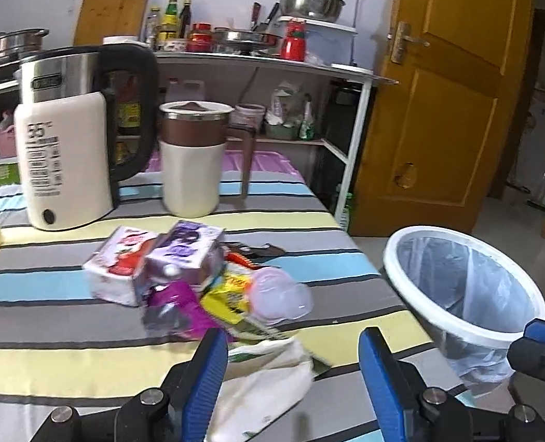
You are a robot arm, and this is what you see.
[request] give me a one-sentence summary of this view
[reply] Blue gripper fingers are in front of a striped tabletop holding small cartons, wrappers, a kettle and a lidded jug, with a lined bin to the right and a cluttered shelf and wooden door behind.
[request] Can you see whether the magenta wrapper @ (177, 316) or the purple carton @ (185, 252) is farther from the camera?
[reply] purple carton
[request] Please tell me the depth of the cream kettle @ (60, 158) as seen from the camera. Answer in cm. Digits only.
[reply] 30.5
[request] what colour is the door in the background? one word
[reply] Brown
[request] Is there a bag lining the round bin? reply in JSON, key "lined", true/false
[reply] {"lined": true}
